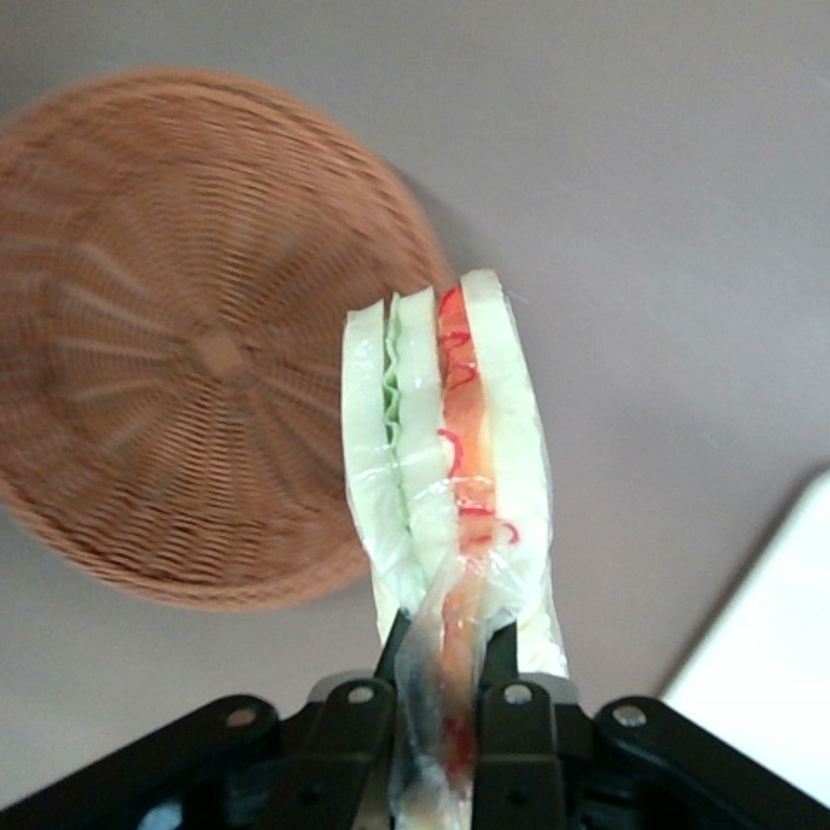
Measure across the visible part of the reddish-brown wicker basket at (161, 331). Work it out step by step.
Physical size ≈ 29.2 cm
Opposite edges: (100, 579), (253, 81)
Size in the image = sqrt((253 - 100)^2 + (579 - 81)^2) = 521 px
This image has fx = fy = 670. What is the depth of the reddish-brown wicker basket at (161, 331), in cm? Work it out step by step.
Depth = focal length * physical size / size in the image = 670 * 29.2 / 521 = 37.6 cm
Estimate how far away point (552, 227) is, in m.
0.39
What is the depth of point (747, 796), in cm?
9.0
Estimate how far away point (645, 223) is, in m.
0.39
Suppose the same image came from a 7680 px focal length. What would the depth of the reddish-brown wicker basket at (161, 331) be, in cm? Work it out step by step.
Depth = focal length * physical size / size in the image = 7680 * 29.2 / 521 = 430.4 cm
